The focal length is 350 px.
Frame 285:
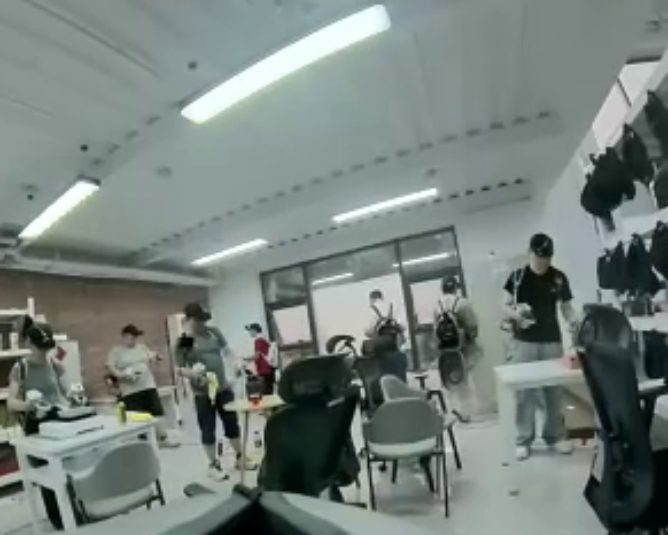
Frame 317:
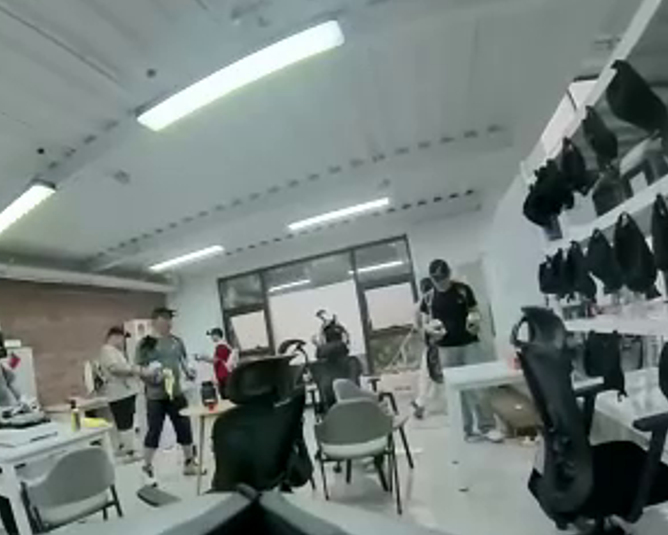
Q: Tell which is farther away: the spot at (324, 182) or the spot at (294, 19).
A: the spot at (324, 182)
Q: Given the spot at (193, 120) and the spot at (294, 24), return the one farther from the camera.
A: the spot at (193, 120)
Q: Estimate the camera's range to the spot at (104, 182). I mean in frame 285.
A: around 8.4 ft
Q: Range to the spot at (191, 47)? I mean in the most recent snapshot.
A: around 5.9 ft
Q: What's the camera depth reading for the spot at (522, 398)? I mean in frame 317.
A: around 12.0 ft
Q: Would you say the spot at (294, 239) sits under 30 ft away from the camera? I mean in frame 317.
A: yes
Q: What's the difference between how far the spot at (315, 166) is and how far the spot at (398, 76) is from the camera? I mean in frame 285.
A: around 3.7 ft
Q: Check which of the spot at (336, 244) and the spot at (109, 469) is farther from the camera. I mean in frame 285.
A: the spot at (336, 244)
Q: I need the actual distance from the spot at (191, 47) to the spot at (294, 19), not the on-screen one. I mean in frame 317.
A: around 2.0 ft
